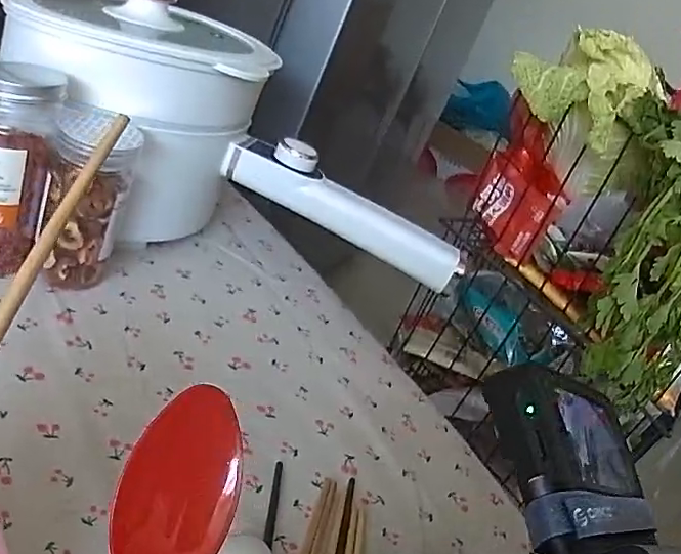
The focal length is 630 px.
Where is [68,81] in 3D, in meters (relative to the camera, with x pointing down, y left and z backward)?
(-0.149, 0.181, -0.408)

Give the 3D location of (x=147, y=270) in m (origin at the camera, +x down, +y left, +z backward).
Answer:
(-0.007, 0.155, -0.498)

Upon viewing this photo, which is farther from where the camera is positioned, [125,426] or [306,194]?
[306,194]

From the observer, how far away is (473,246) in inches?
25.17

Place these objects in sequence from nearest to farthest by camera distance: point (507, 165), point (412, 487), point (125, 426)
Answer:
point (125, 426) → point (412, 487) → point (507, 165)

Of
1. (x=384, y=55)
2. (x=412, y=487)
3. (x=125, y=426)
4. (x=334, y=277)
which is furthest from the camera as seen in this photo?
(x=334, y=277)

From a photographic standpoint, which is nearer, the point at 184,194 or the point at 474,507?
the point at 474,507

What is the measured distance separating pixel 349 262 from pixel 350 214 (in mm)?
901

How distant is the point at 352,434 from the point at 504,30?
10.021 feet

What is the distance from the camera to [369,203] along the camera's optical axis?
53.2 cm

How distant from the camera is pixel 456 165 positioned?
9.397ft

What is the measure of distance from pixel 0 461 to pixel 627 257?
447 mm

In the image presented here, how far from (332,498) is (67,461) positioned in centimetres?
16.5

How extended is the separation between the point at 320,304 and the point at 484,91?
8.035ft

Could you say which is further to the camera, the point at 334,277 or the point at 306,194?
the point at 334,277

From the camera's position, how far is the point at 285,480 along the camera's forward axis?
370 mm

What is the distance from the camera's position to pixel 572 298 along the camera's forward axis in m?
0.581

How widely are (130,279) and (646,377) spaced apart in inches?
16.98

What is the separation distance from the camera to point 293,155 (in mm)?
512

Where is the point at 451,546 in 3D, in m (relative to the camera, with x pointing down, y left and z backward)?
(0.170, -0.081, -0.388)

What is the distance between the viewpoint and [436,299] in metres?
0.739

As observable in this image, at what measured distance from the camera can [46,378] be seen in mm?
348

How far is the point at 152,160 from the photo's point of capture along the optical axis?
1.501 feet
